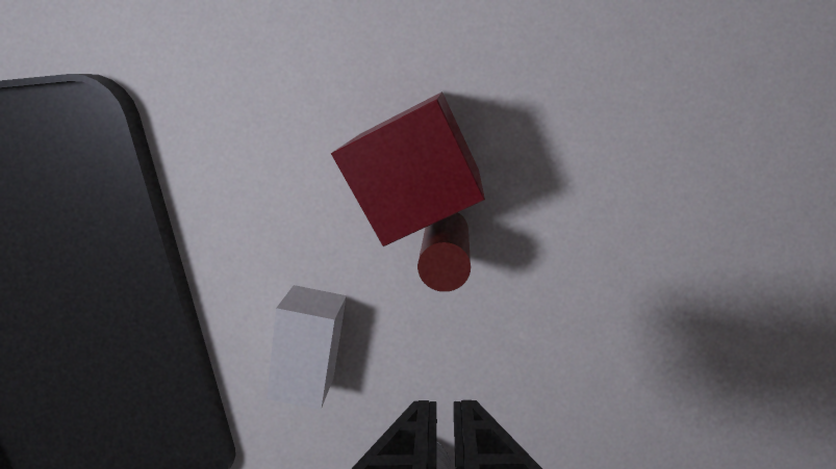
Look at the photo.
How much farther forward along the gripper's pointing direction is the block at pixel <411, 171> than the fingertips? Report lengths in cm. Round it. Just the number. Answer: 9
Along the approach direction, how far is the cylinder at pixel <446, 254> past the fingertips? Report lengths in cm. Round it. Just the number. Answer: 9
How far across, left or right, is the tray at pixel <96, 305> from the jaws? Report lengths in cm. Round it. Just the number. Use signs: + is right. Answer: -21
